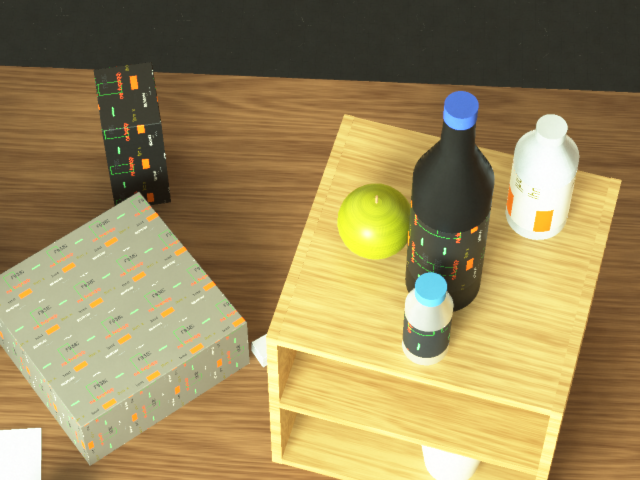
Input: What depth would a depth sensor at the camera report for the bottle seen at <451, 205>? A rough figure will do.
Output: Relative to the camera, the bottle seen at <451, 205> sits at a depth of 6 ft.
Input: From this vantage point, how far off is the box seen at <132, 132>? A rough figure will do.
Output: From the viewpoint of this photo, the box seen at <132, 132> is 7 ft away.
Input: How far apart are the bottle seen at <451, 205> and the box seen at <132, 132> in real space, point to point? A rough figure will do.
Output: The estimated distance from the box seen at <132, 132> to the bottle seen at <451, 205> is 2 ft.
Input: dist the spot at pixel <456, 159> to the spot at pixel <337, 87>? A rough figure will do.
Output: Measured point to point, the spot at pixel <456, 159> and the spot at pixel <337, 87> are 2 ft apart.
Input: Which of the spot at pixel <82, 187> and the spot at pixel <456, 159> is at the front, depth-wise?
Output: In this photo, of the spot at pixel <82, 187> and the spot at pixel <456, 159>, the one closer to the camera is the spot at pixel <456, 159>.
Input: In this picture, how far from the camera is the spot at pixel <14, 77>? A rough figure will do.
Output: In this image, the depth of the spot at pixel <14, 77> is roughly 8 ft.
